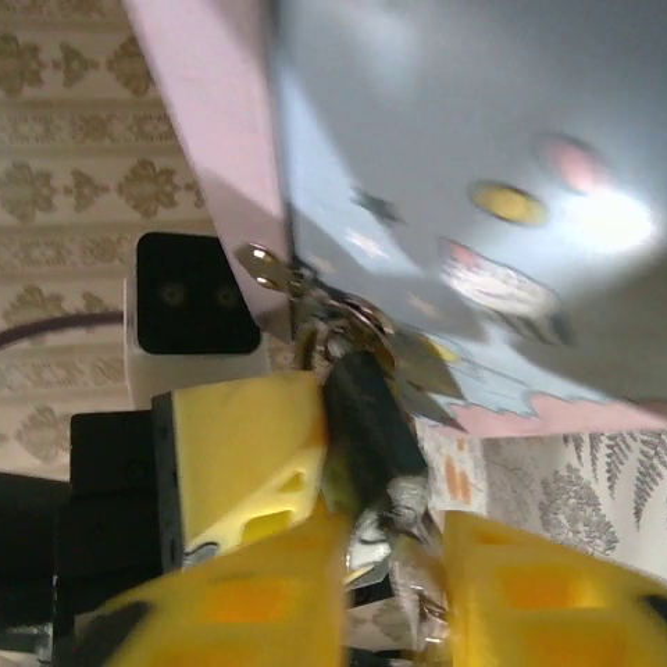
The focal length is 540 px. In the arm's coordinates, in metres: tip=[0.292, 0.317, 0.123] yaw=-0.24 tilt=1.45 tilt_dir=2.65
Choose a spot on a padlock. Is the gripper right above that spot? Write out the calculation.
Padlock: pixel (370, 418)
Spot straight below the gripper: (394, 539)
Offset right in the image ≈ -0.004 m
Offset up in the image ≈ 0.021 m
Image right, in the arm's axes = (cos(yaw), sin(yaw)) = (cos(-0.24), sin(-0.24)) = (0.971, -0.238)
Image up, in the arm's axes = (-sin(yaw), cos(yaw)) = (0.238, 0.971)
Move = offset right × image right + offset up × image up = -0.004 × (0.971, -0.238) + 0.021 × (0.238, 0.971) = (0.001, 0.021) m
Target = tip + move = (0.292, 0.317) + (0.001, 0.021) = (0.293, 0.338) m
Length of the move = √(0.001² + 0.021²) = 0.021 m
Lined up (within 0.02 m)? 0.021 ≥ 0.02, so no
